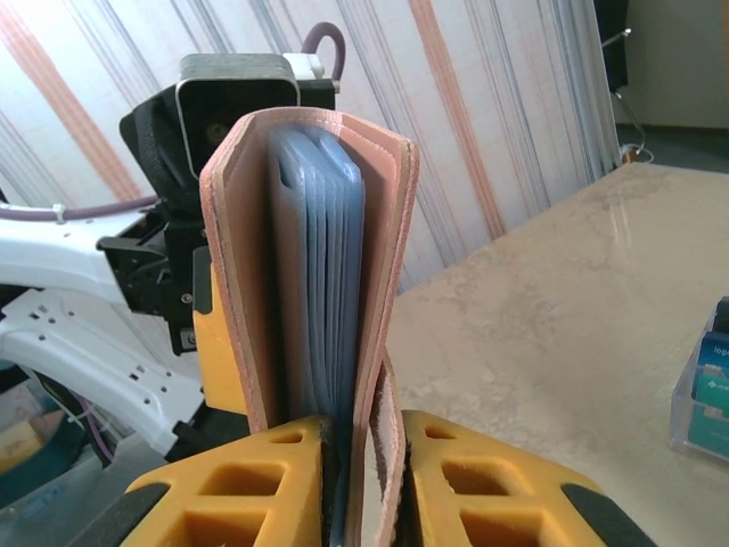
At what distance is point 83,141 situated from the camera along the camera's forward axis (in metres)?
0.623

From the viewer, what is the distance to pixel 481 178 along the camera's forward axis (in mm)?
811

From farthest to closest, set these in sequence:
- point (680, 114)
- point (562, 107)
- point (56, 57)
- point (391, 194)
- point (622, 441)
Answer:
point (680, 114) → point (562, 107) → point (56, 57) → point (622, 441) → point (391, 194)

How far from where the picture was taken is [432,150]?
0.770 meters

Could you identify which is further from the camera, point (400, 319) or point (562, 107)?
point (562, 107)

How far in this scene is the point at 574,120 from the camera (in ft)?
2.676

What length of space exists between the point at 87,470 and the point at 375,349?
0.851m

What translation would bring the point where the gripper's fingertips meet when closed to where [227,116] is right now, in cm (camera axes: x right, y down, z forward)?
(-4.9, -8.9, 6.5)

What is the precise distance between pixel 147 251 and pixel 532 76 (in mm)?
723

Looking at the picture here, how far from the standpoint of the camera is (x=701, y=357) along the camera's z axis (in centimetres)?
37.5

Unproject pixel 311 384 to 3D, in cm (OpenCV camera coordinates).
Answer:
(-1.0, 2.2, 8.6)

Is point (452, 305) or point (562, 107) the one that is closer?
point (452, 305)

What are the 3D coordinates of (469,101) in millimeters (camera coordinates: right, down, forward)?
(183, -286, 757)

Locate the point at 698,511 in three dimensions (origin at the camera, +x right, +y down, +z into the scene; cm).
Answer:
(24.9, 17.7, 32.9)

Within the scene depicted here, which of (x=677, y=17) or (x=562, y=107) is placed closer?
(x=562, y=107)

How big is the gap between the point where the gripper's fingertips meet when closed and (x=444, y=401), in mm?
456

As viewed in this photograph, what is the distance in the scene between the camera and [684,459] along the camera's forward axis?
36.1cm

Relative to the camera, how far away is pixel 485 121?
0.776 meters

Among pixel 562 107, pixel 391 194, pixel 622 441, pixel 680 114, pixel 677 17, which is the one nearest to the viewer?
pixel 391 194

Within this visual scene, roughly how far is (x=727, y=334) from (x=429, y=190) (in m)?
0.499

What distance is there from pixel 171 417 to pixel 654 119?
294.6 cm

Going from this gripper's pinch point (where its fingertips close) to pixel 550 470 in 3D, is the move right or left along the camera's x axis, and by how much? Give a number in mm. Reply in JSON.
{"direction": "right", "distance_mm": 28}

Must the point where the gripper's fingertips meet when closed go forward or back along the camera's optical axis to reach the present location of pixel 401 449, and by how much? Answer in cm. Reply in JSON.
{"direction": "back", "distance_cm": 2.0}

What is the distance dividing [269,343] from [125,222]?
288mm

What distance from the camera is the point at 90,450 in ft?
2.529

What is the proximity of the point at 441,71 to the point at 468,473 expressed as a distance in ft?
2.475

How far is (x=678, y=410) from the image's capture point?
364mm
